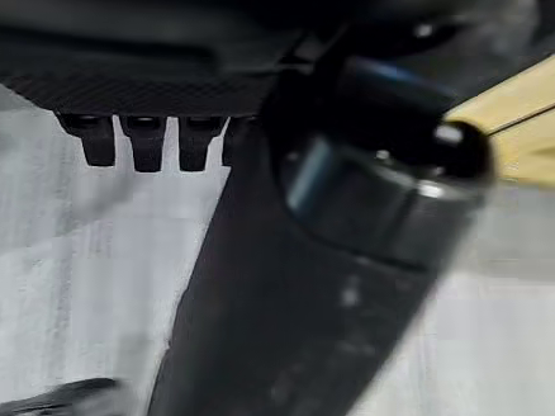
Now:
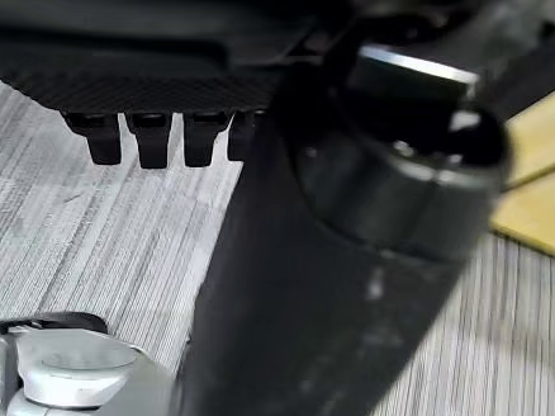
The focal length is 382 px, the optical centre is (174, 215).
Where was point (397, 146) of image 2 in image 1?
on the gripper
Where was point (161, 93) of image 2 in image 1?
on the gripper
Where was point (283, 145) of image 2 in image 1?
on the gripper
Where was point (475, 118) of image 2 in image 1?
on the gripper
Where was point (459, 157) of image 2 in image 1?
on the gripper
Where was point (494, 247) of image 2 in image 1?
hidden
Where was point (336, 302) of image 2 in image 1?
on the gripper
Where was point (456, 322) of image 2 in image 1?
hidden
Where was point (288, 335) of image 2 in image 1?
on the gripper
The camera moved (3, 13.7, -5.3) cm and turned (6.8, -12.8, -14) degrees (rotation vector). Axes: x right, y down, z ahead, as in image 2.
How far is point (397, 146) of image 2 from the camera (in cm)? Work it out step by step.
Same point in image 1: it moves with the camera, so can't triangulate
Depth ≈ 4.3 cm
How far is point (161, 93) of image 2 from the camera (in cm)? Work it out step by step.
Same point in image 1: it moves with the camera, so can't triangulate
Depth ≈ 7.2 cm
